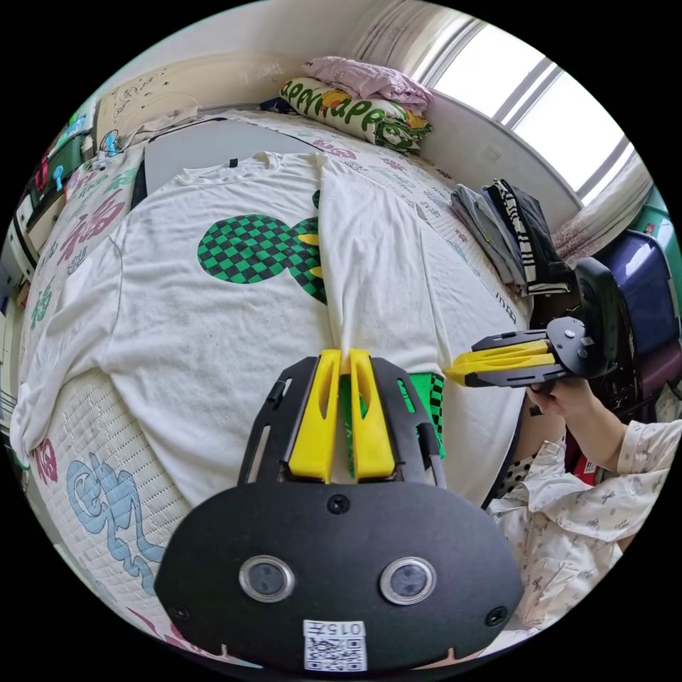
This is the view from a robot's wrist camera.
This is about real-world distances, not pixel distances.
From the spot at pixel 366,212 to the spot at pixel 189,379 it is 40.4 centimetres.
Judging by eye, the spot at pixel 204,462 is 14.5 centimetres from the camera.
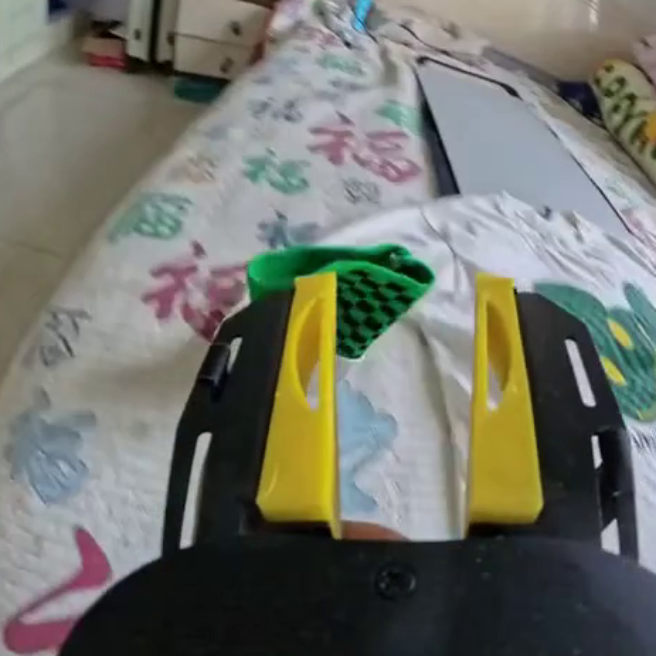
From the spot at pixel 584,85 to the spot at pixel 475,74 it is 90.3 centimetres.
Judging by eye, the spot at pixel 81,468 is 32.3 centimetres from the camera.
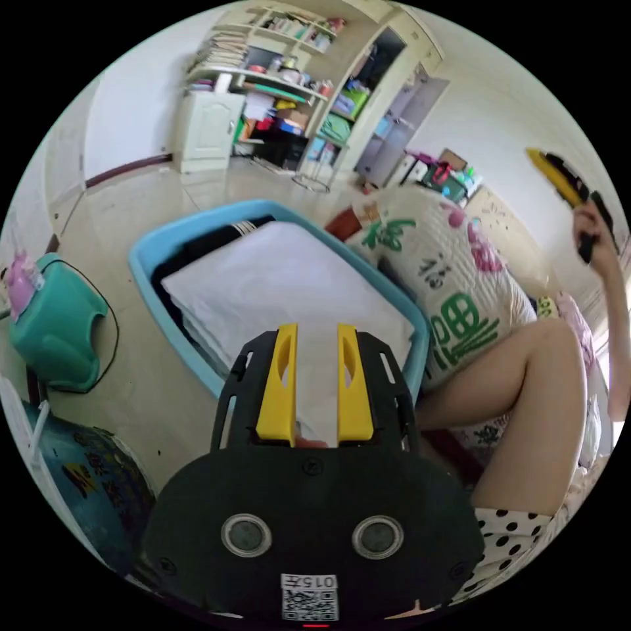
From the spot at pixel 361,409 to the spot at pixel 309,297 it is 28.6 centimetres.
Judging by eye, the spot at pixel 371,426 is 6.2 centimetres from the camera.
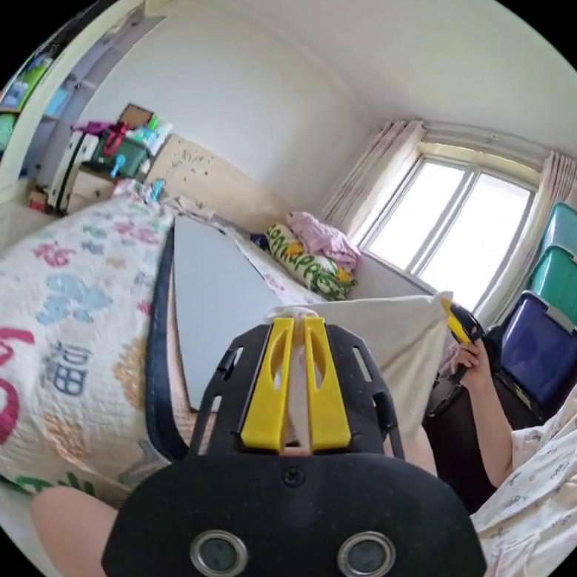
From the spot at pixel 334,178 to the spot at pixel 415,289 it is 225.6 centimetres.
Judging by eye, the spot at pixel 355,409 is 6.4 centimetres from the camera.
